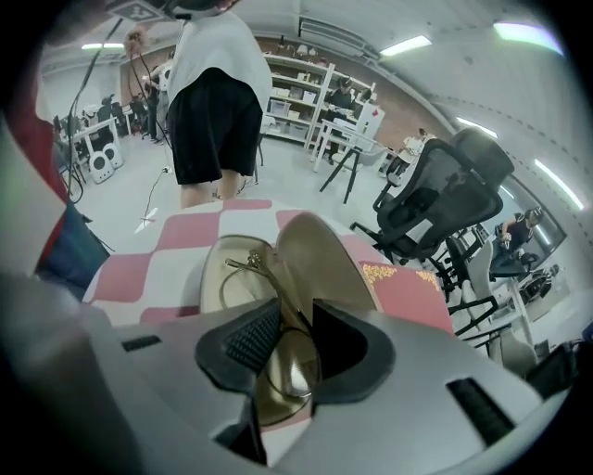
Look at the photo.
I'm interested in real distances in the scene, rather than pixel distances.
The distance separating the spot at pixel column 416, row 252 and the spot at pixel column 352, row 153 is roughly 1.12 metres.
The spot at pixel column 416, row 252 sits 0.73 metres from the camera.
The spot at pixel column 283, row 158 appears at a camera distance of 2.21 metres.
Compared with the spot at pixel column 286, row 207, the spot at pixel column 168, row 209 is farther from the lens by 0.77 metres.
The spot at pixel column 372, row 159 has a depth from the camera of 1.27 metres.
